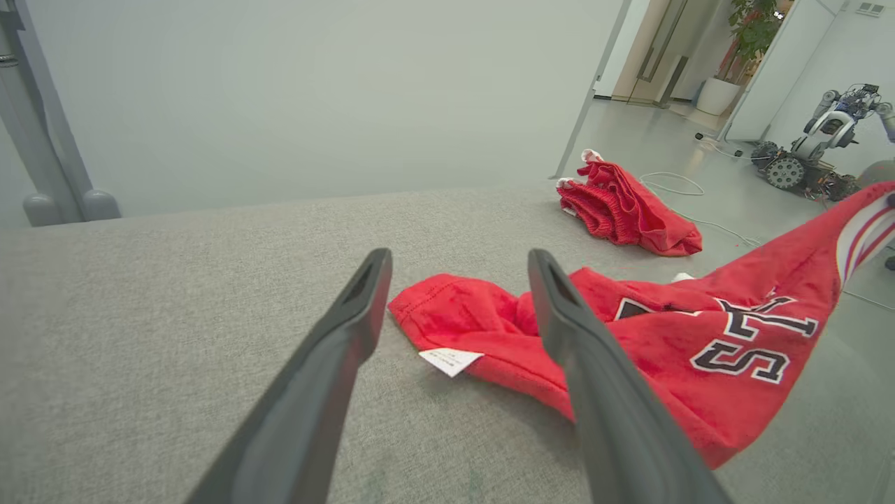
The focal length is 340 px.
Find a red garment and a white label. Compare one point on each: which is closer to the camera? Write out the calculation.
Red garment: pixel (626, 215), depth ≈ 36.9 cm
White label: pixel (449, 359), depth ≈ 19.7 cm
Comparison: 19.7 < 36.9
Answer: white label
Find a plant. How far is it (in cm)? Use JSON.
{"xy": [753, 19], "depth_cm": 328.9}
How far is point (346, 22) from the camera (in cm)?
49.8
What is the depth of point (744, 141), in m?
2.619
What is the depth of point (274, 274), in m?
0.250
